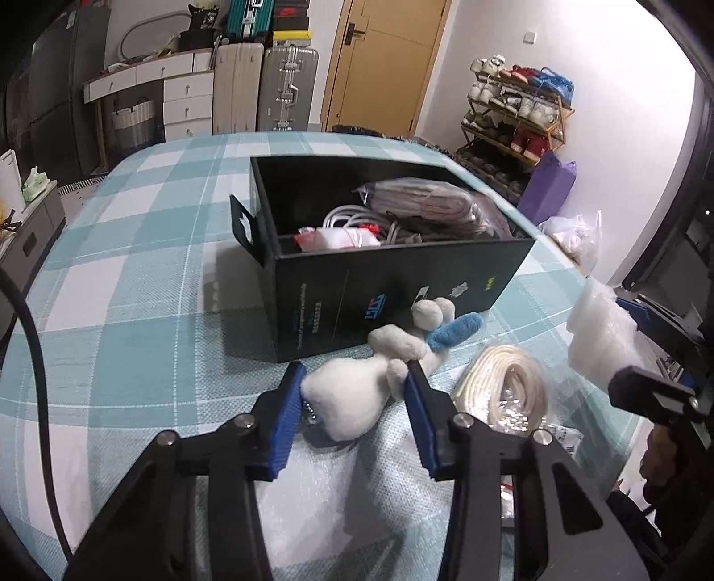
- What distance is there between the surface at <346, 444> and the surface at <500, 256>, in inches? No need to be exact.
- around 6 inches
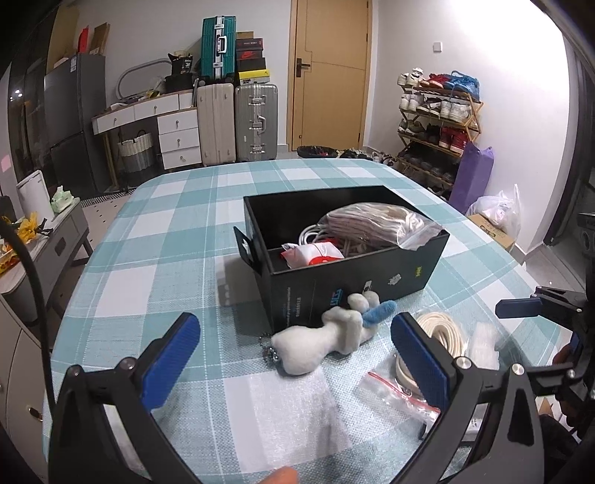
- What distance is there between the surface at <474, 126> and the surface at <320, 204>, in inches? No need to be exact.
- around 62 inches
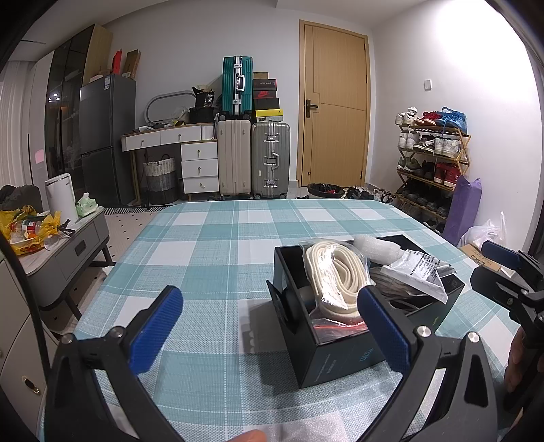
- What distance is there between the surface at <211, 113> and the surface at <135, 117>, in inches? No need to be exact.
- around 41 inches
